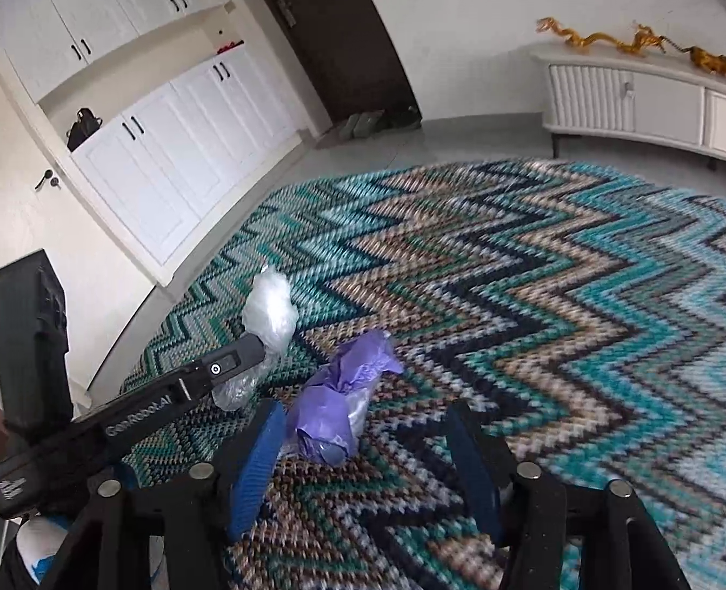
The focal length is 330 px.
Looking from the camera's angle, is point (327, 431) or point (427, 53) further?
point (427, 53)

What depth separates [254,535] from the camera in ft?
0.406

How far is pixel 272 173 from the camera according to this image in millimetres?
2033

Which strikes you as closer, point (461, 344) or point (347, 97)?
point (461, 344)

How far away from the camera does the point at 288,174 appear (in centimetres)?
189.8

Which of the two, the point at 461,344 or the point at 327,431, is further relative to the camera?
the point at 461,344

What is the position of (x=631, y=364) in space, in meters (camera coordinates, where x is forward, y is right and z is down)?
(0.109, 0.119, 0.028)

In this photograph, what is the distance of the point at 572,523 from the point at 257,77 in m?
2.508

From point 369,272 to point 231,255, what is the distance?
0.604ft

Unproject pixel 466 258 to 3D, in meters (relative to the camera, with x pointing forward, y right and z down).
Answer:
(0.187, 0.060, -0.022)

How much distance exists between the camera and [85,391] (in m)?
1.279

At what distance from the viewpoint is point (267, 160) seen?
208.6 cm

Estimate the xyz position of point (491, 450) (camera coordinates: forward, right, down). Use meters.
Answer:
(0.083, 0.037, 0.044)

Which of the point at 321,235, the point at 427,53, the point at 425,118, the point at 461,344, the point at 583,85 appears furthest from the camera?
the point at 425,118

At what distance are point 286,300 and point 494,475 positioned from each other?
149mm

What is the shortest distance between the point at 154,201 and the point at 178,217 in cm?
18.0

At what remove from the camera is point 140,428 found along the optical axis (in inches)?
3.90

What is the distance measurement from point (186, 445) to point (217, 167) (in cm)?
197.8

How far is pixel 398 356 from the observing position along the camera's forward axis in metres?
0.164

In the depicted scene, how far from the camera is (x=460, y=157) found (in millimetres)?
1230

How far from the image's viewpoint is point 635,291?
0.419 ft

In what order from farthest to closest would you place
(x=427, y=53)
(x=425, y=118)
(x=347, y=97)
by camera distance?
(x=347, y=97)
(x=425, y=118)
(x=427, y=53)

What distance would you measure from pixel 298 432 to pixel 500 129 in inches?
59.83
